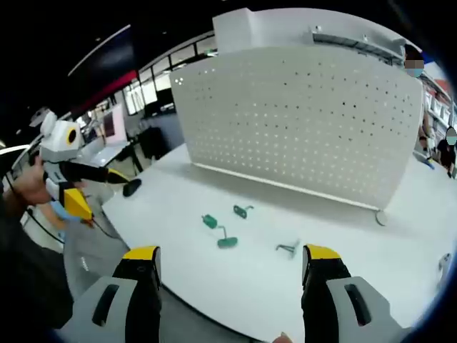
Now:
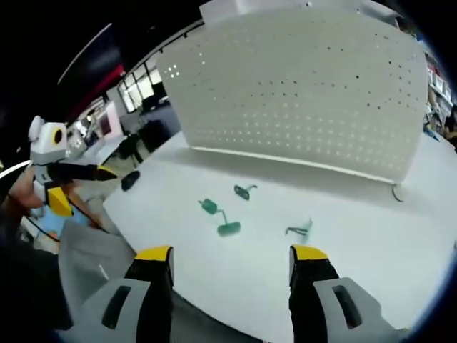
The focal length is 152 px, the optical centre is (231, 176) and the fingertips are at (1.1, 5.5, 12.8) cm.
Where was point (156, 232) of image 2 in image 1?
[158, 240]
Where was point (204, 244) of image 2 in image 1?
[204, 255]
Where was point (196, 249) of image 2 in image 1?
[197, 259]
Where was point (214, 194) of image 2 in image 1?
[215, 210]
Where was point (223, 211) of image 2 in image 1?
[224, 227]
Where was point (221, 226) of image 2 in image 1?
[221, 240]
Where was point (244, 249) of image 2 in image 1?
[241, 262]
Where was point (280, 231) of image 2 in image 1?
[272, 248]
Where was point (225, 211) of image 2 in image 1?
[225, 227]
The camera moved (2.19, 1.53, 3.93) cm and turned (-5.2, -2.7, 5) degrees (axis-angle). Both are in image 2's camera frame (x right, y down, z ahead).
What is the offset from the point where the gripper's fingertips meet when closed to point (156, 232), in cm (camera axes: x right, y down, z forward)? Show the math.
Match in image 1: (158, 240)
Lens distortion: large, but it mostly cancels out here
Without the rotation = (158, 240) rotated by (5.2, 2.7, -5) degrees = (174, 229)
Shift in x = 174 - 156 = 18 px
Pixels from centre = 174 - 231 = -57 px
Depth = (focal length * move right - pixels from centre * move ahead) / shift = (152 * 2.19 - (-57) * 3.93) / 18 = (332.88 - (-224.01)) / 18 = 556.89 / 18 = 30.9 cm
Right of the camera ≈ -17.5 cm
Down from the camera ≈ 13.1 cm
From the fingertips = (right, down, depth) - fingertips = (-17.5, 13.1, 30.9) - (1.1, 5.5, 12.8) = (-18.6, 7.6, 18.1) cm
Would the fingertips close on that exact spot? no
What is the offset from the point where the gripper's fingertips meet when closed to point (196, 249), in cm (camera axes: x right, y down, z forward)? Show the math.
Match in image 1: (197, 259)
Lens distortion: large, but it mostly cancels out here
Without the rotation = (197, 259) rotated by (5.2, 2.7, -5) degrees = (212, 243)
Shift in x = 212 - 196 = 16 px
Pixels from centre = 212 - 231 = -19 px
Depth = (focal length * move right - pixels from centre * move ahead) / shift = (152 * 2.19 - (-19) * 3.93) / 16 = (332.88 - (-74.67)) / 16 = 407.55 / 16 = 25.5 cm
Right of the camera ≈ -6.5 cm
Down from the camera ≈ 13.6 cm
From the fingertips = (right, down, depth) - fingertips = (-6.5, 13.6, 25.5) - (1.1, 5.5, 12.8) = (-7.6, 8.1, 12.7) cm
Would the fingertips close on that exact spot? no
